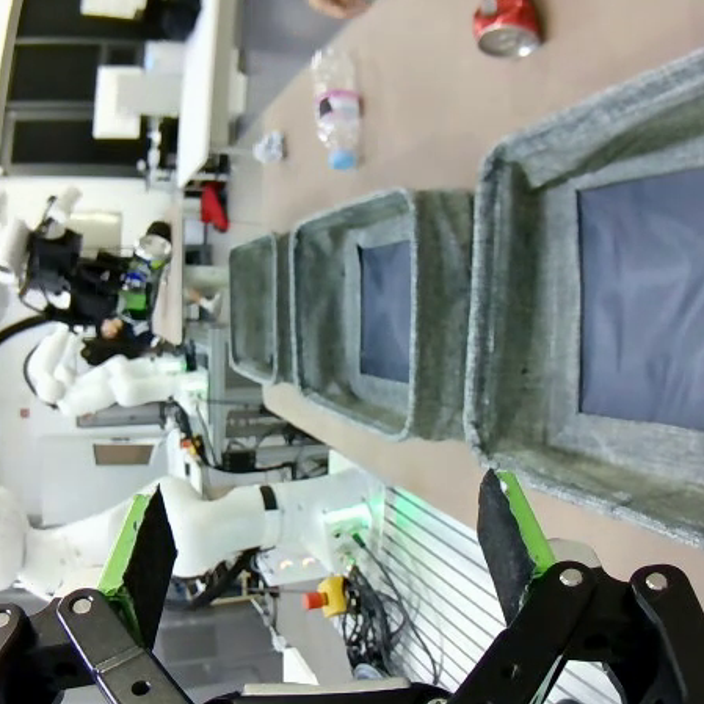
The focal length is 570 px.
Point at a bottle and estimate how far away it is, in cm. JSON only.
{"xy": [334, 88], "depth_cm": 68.5}
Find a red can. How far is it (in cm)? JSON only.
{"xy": [505, 22], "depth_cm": 37.0}
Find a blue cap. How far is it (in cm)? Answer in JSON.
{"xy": [342, 159], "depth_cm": 69.3}
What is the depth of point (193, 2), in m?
2.051
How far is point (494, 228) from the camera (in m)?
0.380
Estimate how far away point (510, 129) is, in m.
0.440
